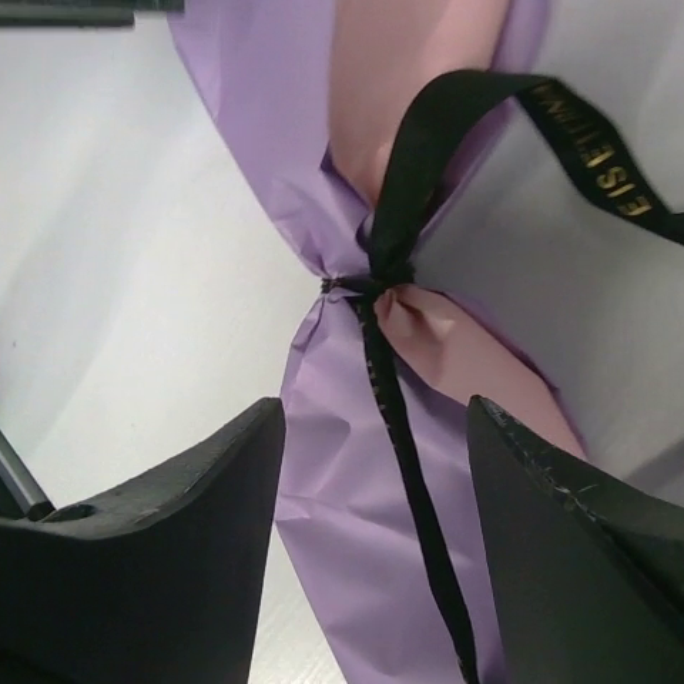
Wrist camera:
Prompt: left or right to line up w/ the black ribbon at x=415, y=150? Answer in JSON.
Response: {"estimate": "right"}

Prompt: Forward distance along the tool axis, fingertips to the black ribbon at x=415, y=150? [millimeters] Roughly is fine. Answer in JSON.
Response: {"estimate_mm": 87}

